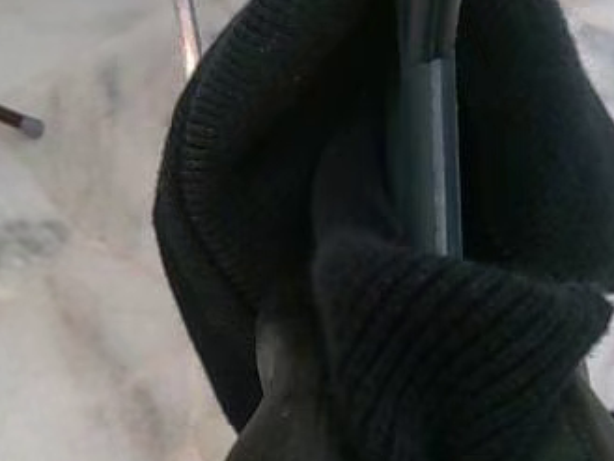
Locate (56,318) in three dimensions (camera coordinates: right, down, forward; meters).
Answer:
(-0.280, 0.100, 0.855)

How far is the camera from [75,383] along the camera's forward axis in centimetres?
81.7

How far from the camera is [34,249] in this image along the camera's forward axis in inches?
35.64

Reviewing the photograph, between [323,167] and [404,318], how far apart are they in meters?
0.039

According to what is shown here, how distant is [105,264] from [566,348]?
86.4cm

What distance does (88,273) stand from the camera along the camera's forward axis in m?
0.878

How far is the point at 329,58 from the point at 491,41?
0.019 metres

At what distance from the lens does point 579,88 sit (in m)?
0.095

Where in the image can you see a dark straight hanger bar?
(430, 53)

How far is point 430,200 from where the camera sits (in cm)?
8.3

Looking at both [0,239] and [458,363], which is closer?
[458,363]

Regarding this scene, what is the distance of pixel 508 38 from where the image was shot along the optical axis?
86mm

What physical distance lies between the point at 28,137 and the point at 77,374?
13.88 inches

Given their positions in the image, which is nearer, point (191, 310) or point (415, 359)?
point (415, 359)

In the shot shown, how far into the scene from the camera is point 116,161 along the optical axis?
0.966 meters

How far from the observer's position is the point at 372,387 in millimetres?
56

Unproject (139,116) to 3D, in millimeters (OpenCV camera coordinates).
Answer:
(-217, -146, 1002)

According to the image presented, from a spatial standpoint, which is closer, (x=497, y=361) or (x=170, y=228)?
(x=497, y=361)
